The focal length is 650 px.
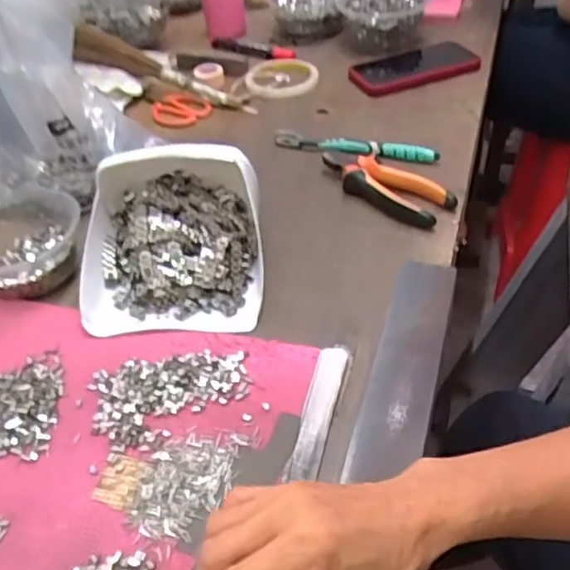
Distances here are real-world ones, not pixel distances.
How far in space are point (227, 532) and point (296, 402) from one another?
14.5 centimetres

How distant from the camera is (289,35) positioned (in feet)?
3.28

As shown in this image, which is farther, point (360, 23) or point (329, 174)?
point (360, 23)

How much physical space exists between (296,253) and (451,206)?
0.516 feet

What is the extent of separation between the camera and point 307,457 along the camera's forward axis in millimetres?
432

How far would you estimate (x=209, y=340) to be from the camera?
0.52 m

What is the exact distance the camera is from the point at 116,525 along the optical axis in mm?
408

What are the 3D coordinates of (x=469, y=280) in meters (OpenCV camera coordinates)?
(0.441, -0.012, 1.541)

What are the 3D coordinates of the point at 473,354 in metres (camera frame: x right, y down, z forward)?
(0.306, 0.113, 1.044)

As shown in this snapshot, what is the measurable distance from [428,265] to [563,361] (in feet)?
0.62

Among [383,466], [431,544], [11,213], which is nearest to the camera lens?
[431,544]

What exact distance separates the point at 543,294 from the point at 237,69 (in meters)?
0.54

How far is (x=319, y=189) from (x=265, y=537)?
43.1 centimetres

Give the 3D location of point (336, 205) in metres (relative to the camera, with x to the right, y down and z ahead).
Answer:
(0.052, -0.081, 0.658)

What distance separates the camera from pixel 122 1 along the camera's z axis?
0.89m

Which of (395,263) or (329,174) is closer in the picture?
(395,263)

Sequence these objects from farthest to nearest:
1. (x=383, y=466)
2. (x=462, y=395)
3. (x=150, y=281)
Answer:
(x=462, y=395), (x=150, y=281), (x=383, y=466)

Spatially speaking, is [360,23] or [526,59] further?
[526,59]

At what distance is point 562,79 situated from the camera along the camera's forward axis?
1.16m

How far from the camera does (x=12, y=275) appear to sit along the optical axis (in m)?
0.56

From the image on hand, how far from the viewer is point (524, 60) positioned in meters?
1.17

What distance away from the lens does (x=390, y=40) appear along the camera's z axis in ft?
2.96

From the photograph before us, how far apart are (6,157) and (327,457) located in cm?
47.4
